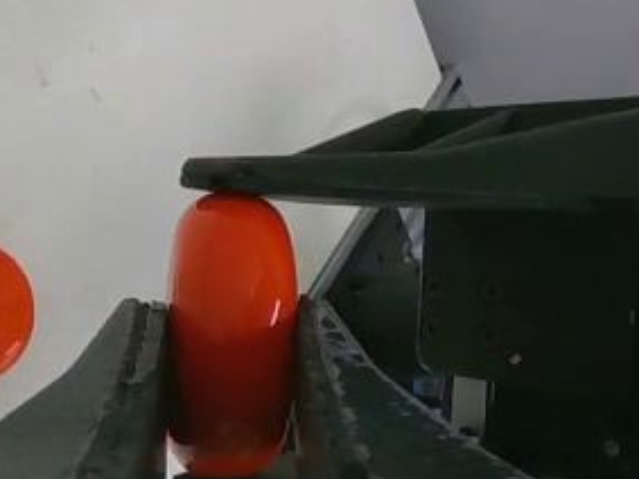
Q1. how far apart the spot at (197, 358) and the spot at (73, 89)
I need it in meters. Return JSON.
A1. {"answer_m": 0.263}

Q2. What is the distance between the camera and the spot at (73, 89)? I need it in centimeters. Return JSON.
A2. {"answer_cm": 36.9}

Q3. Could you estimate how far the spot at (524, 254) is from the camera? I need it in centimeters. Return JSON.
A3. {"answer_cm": 19.8}

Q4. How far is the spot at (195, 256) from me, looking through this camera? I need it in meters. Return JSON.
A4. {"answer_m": 0.139}

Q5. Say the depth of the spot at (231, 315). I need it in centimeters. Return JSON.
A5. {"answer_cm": 13.4}

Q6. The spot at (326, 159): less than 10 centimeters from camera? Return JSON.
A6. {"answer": false}

